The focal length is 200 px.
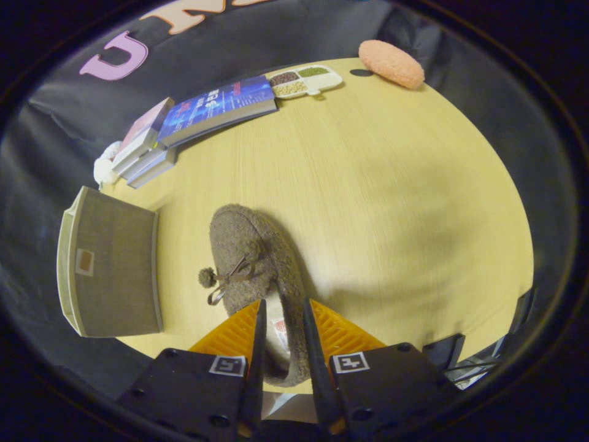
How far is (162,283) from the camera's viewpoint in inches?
11.76

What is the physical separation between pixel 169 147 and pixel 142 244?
0.813 ft

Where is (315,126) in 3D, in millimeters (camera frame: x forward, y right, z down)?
(313, 38, -187)

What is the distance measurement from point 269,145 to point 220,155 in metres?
0.102

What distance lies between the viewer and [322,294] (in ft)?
0.752

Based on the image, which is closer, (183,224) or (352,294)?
(352,294)

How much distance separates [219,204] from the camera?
12.49 inches

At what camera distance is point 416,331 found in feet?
0.588

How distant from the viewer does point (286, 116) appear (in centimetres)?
33.8

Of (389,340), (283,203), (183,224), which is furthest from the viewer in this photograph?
(183,224)

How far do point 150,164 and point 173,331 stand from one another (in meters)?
0.419

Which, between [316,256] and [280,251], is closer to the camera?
[280,251]

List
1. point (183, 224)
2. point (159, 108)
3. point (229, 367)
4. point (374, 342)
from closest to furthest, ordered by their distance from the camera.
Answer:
point (229, 367), point (374, 342), point (183, 224), point (159, 108)

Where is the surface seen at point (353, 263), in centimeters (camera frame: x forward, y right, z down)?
(23.3, 7.2, 5.8)

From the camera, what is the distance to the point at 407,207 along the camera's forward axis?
0.236m

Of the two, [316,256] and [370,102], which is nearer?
[316,256]

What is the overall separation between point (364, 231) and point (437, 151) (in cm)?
19.9

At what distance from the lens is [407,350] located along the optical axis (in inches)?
2.38

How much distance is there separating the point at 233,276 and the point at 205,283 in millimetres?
35

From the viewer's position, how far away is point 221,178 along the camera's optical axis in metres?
0.333

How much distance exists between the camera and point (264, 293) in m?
0.181

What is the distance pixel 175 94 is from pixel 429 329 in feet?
3.299

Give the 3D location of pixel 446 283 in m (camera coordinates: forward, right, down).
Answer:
(0.189, 0.195, 0.087)
